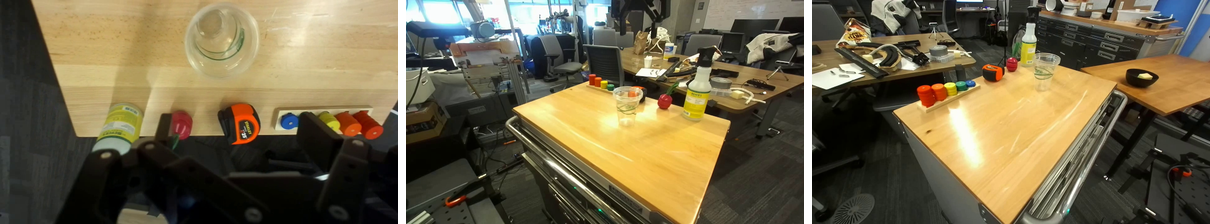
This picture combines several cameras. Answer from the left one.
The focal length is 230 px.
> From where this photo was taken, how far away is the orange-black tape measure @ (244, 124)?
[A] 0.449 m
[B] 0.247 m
A
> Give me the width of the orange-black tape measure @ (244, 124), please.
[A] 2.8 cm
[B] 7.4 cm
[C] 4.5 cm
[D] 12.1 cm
B
